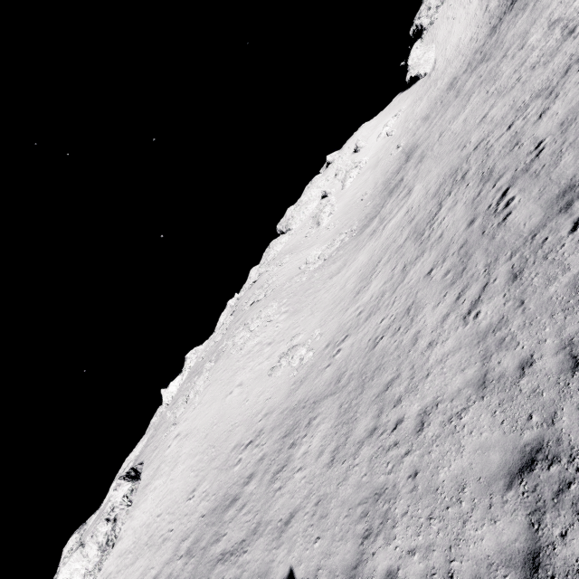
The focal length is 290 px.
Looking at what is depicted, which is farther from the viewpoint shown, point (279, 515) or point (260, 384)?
point (260, 384)

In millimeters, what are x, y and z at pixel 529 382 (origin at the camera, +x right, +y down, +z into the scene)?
(5665, 2187, 6828)

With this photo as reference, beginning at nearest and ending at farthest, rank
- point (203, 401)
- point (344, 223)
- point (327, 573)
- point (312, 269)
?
point (327, 573) → point (203, 401) → point (312, 269) → point (344, 223)

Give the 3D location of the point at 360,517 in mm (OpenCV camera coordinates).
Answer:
(1989, 6373, 8109)

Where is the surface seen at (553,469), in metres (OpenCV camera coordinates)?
(4.82, 3.30, 5.29)

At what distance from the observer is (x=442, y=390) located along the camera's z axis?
898cm

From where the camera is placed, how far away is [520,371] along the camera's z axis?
285 inches

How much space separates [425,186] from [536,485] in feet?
83.8

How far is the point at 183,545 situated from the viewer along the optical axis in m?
15.4

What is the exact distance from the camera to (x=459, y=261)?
13.3 meters

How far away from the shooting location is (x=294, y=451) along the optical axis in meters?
13.8

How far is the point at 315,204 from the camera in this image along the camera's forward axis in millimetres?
75875

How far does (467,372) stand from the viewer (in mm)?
8672

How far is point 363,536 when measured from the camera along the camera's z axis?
759cm

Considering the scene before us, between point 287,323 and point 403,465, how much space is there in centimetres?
2126

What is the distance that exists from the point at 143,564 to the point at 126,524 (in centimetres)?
835

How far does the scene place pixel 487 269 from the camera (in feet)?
36.6

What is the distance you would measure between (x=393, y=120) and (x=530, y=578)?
85.7 metres

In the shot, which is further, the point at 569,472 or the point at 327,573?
the point at 327,573

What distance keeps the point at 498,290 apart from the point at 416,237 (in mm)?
10816

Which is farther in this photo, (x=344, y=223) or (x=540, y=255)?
(x=344, y=223)

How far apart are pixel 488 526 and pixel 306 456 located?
8383mm

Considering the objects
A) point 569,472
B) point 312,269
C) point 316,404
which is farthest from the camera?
point 312,269
